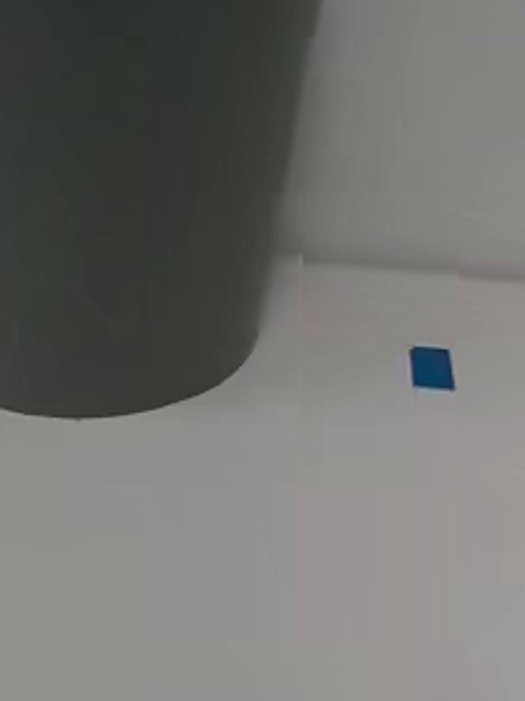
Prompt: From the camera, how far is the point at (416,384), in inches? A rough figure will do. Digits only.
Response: 17

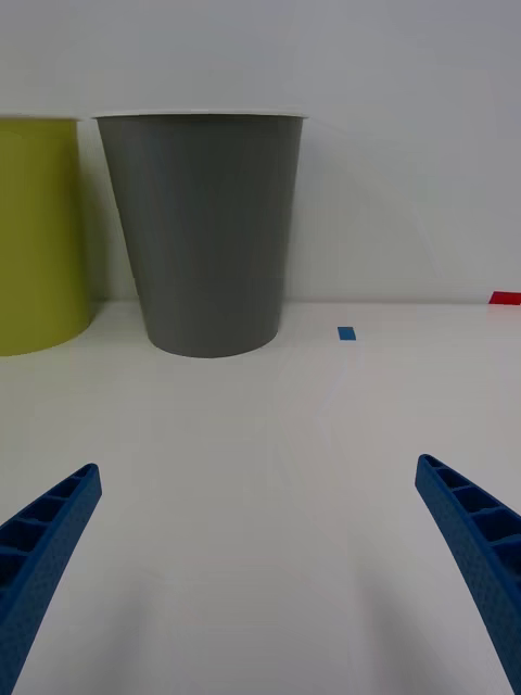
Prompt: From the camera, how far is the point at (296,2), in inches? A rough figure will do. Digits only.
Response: 17

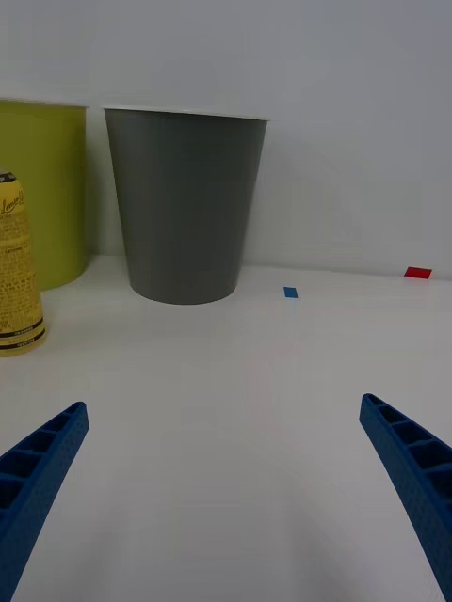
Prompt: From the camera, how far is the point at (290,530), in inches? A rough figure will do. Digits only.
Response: 9

